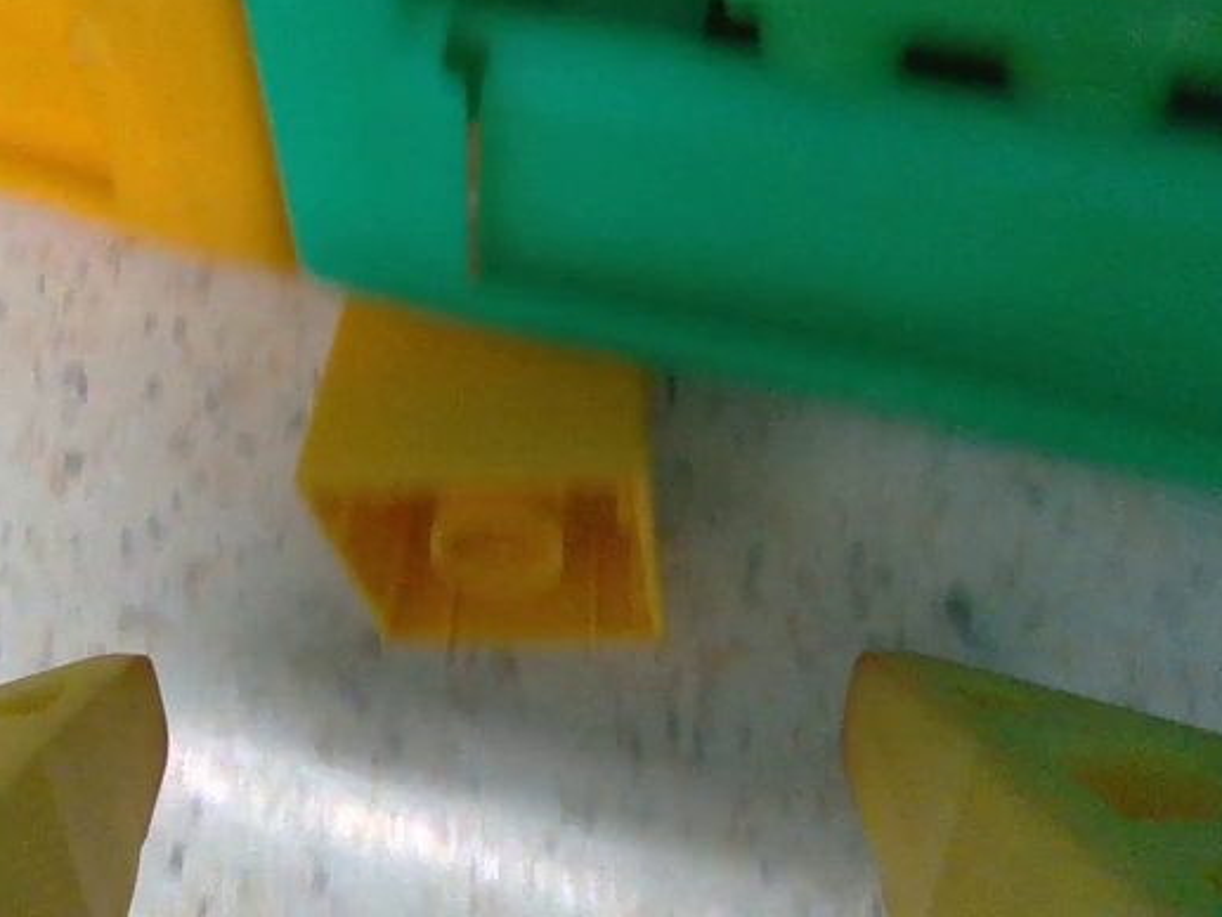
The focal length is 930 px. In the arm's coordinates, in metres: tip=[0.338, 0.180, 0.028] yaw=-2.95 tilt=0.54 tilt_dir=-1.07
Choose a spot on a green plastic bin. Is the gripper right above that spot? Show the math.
Green plastic bin: pixel (793, 232)
Spot straight below the gripper: (527, 658)
Error right in the image ≈ 0.025 m
Error up in the image ≈ 0.042 m
Image right, in the arm's axes = (cos(yaw), sin(yaw)) = (cos(-2.95), sin(-2.95)) = (-0.982, -0.190)
Image up, in the arm's axes = (-sin(yaw), cos(yaw)) = (0.190, -0.982)
Move = error right * image right + error up * image up = 0.025 * (-0.982, -0.190) + 0.042 * (0.190, -0.982) = (-0.017, -0.046) m
Goal = tip + move = (0.338, 0.180) + (-0.017, -0.046) = (0.321, 0.134) m
Length of the move = sqrt((-0.017)^2 + (-0.046)^2) = 0.049 m
Lined up (within 0.02 m)? 0.049 >= 0.02, so no
